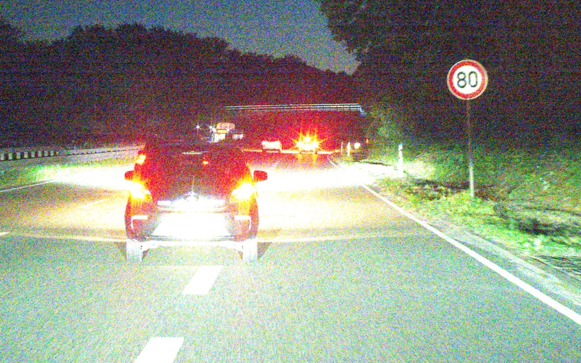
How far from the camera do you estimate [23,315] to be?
11.7 metres

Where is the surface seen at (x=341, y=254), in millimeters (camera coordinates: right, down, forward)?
(687, 976, 18408)

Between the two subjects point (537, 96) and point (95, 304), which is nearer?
point (95, 304)

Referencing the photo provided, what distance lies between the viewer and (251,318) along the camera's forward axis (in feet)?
38.7

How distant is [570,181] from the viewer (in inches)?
1200

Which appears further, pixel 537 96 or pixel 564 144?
pixel 537 96

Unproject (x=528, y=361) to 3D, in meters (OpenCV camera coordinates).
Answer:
(1.67, 1.26, 9.68)

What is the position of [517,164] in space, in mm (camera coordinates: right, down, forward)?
(6681, -505, 40250)

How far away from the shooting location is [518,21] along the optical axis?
39044 mm

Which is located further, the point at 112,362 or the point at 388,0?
the point at 388,0

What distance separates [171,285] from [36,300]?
1.88 metres

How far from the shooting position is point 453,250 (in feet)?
62.3

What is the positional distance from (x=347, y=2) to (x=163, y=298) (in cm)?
3302

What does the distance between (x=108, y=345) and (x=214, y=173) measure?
5.58 m

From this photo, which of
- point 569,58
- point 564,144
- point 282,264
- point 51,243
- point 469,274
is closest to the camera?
point 469,274

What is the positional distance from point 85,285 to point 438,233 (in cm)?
963

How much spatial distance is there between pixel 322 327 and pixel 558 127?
23.7 metres

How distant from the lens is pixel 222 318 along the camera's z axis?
11788 millimetres

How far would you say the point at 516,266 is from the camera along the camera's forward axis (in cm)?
1676

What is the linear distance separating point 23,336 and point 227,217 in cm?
511

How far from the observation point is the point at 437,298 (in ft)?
43.8

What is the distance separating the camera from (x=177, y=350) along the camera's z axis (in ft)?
32.6

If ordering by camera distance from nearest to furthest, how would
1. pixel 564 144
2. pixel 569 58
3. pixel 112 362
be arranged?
pixel 112 362 < pixel 564 144 < pixel 569 58
